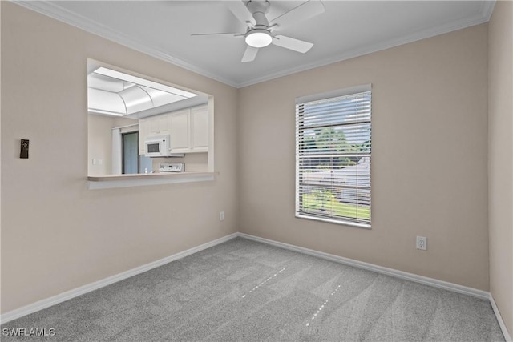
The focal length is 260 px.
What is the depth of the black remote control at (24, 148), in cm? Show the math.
Edges: (25, 139), (24, 158)
True size across the line of sight: about 15.2 cm
Size in pixels = sqrt((25 - 24)^2 + (158 - 139)^2) = 19 px
Depth = focal length * true size / size in pixels = 260 * 15.2 / 19 = 208.0 cm
